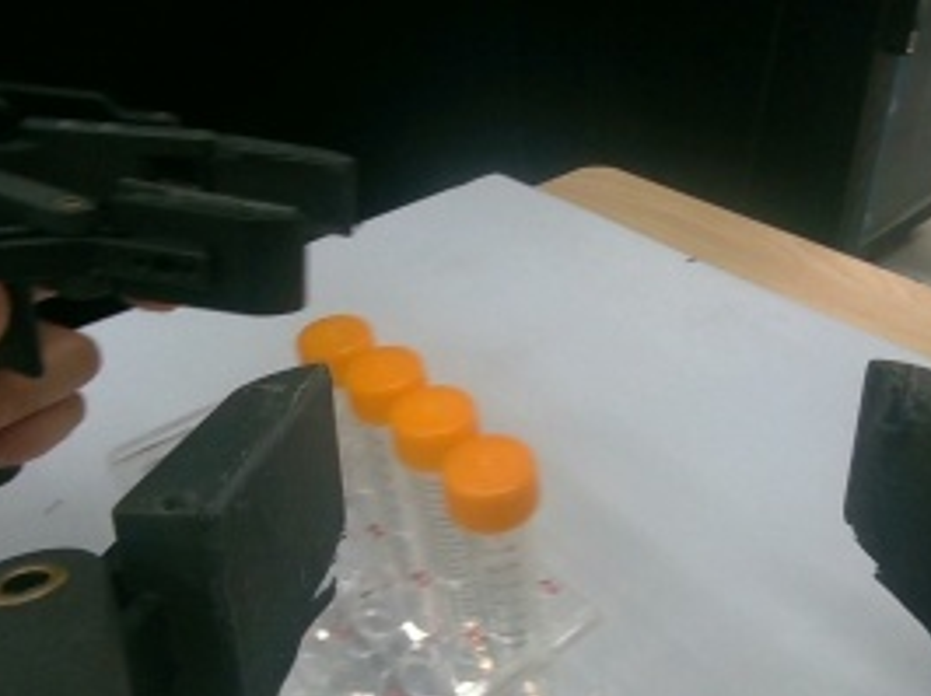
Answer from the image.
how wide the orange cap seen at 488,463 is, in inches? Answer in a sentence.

It measures about 0.8 inches.

